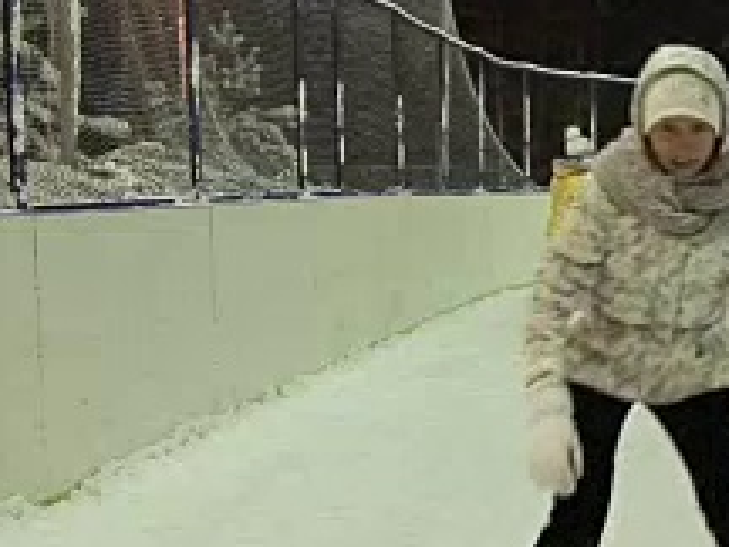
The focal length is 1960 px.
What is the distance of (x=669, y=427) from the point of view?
12.6ft

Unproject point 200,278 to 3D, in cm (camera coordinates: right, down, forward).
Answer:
(-71, 2, 881)

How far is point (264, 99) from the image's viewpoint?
10866mm

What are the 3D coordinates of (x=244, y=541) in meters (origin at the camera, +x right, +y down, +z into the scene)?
(-0.36, 0.83, 6.24)

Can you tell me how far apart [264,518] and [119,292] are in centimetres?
137

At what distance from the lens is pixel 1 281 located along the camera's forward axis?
6420 mm

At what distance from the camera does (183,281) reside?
855 centimetres

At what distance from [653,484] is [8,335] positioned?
7.70 feet

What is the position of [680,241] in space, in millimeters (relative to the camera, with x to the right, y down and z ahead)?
(601, -60, 3716)

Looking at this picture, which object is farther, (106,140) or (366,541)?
(106,140)

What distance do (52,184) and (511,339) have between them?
6.39 meters

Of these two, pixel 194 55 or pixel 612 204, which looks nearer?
pixel 612 204

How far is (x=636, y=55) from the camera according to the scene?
1635 inches

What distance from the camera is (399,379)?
10820 mm

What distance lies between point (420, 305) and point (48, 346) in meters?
7.90

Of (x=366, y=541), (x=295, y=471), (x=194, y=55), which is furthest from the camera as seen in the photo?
(x=194, y=55)

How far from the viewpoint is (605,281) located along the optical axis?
377 centimetres

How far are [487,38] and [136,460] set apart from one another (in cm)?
2198

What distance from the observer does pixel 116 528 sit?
648cm

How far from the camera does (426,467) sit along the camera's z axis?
7650mm

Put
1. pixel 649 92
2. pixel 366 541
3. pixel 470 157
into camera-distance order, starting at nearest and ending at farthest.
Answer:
pixel 649 92 → pixel 366 541 → pixel 470 157

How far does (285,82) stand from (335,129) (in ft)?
3.74

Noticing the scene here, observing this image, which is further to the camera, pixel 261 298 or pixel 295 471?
pixel 261 298
